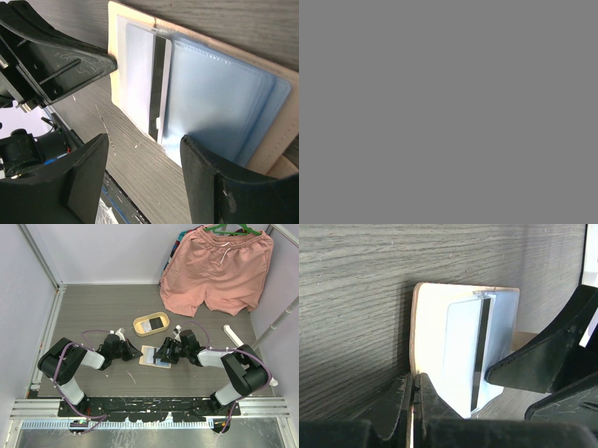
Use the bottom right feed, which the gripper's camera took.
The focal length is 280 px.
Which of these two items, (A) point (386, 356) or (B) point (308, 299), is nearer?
(B) point (308, 299)

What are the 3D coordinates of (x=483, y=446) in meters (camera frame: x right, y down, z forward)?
(0.004, 0.013, 0.033)

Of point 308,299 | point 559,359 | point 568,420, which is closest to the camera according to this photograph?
point 308,299

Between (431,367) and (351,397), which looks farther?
(431,367)

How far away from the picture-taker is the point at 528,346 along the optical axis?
217mm

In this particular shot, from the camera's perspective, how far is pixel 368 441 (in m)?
0.036

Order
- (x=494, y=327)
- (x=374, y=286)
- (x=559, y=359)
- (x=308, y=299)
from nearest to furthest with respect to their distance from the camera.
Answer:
(x=308, y=299)
(x=374, y=286)
(x=494, y=327)
(x=559, y=359)

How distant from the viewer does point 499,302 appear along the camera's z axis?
0.661 ft

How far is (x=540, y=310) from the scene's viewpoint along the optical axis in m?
0.315

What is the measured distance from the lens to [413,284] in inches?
4.88

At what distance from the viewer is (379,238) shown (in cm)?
10.1

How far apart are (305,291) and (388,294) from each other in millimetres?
36

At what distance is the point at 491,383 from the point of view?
21.3 cm

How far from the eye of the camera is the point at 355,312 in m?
0.099

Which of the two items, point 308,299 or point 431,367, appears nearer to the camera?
point 308,299

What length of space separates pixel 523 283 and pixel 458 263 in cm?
11.0

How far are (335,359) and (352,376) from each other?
0.012 metres

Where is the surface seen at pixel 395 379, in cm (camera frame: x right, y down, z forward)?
(-2.5, 2.1, 12.7)

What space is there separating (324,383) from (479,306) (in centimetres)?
10.9

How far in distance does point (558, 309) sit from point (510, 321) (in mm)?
190

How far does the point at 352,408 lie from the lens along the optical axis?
0.355 ft

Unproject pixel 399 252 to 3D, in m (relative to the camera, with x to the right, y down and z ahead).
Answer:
(-0.020, -0.034, 0.111)
